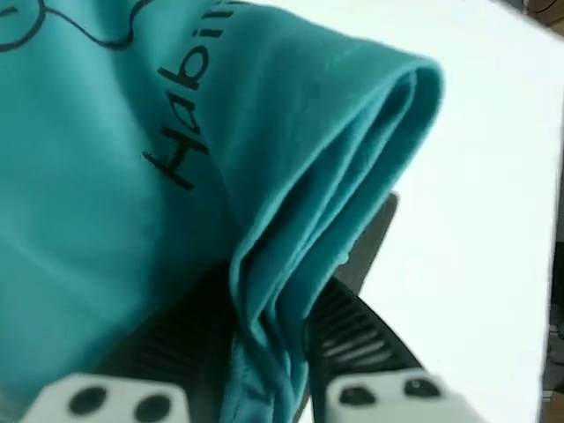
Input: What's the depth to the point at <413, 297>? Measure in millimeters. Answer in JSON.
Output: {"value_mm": 295}
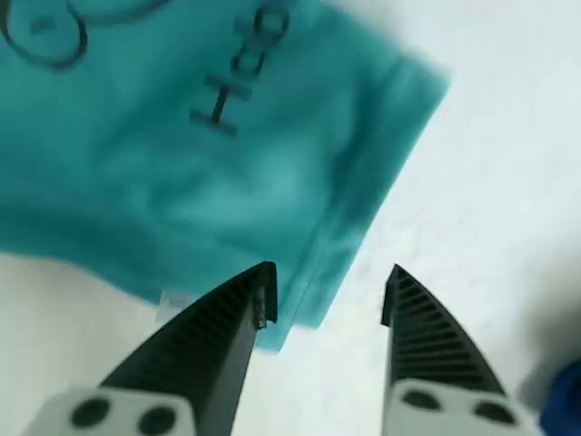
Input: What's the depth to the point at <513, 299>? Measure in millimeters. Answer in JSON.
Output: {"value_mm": 203}
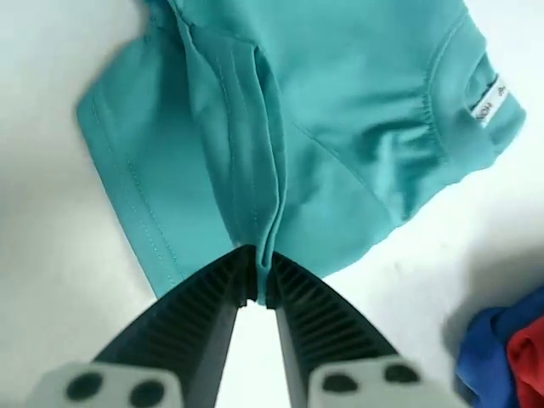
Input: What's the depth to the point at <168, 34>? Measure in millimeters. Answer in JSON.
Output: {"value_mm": 180}
